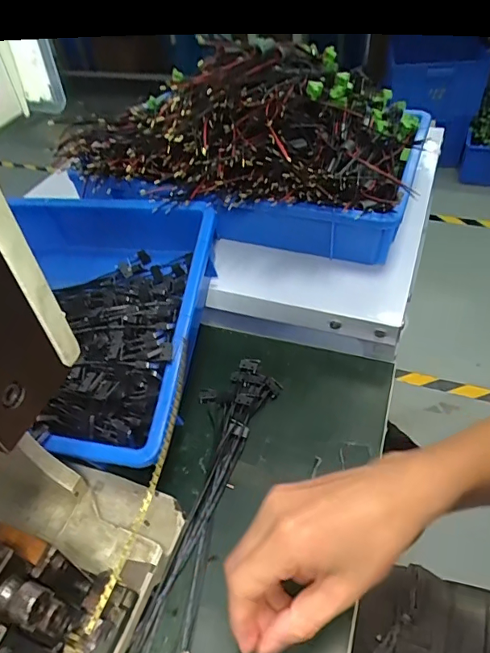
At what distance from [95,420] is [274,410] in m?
0.179

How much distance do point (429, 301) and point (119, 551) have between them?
66.87 inches

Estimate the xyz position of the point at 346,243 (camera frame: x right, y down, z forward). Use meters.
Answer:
(0.117, -0.096, 0.544)

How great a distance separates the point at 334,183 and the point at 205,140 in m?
0.145

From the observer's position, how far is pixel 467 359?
76.40 inches

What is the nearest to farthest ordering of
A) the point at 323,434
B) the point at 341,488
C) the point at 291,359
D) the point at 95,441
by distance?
the point at 341,488 < the point at 95,441 < the point at 323,434 < the point at 291,359

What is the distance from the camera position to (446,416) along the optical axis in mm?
1282

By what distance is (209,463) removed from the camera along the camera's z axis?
1.520 feet

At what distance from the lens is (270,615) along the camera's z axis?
309 mm

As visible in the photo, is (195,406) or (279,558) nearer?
(279,558)

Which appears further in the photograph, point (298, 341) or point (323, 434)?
point (298, 341)

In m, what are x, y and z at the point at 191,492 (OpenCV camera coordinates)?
(-0.050, 0.156, 0.444)

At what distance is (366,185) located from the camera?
21.82 inches

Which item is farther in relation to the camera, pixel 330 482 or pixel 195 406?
pixel 195 406

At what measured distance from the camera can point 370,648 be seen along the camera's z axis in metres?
0.501

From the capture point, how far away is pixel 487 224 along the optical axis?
172.0 centimetres

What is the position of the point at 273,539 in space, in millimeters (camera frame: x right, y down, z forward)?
(17, 124, 274)

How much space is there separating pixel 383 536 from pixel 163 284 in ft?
1.211

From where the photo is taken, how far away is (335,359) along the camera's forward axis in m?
0.538

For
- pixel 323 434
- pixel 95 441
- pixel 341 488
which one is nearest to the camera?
pixel 341 488

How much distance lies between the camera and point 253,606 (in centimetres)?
28.3

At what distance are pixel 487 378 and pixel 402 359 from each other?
342 mm

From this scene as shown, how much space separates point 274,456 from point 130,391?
0.153m
